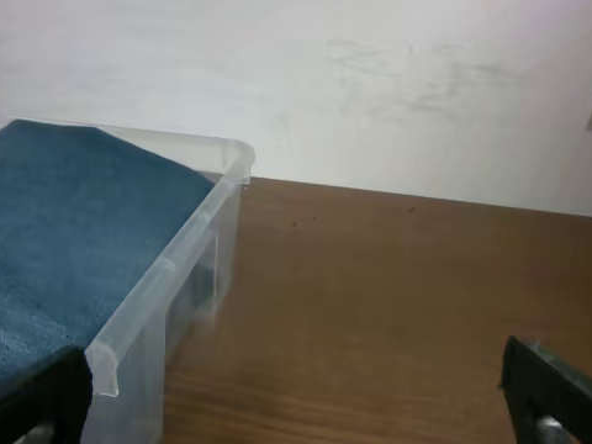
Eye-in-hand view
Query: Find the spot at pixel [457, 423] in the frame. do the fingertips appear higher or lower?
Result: Higher.
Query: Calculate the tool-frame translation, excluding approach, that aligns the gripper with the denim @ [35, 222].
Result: Left: 16.6 cm and down: 4.1 cm.
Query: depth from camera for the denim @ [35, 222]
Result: 26.7 cm.
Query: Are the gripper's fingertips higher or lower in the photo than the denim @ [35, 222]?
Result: Lower.
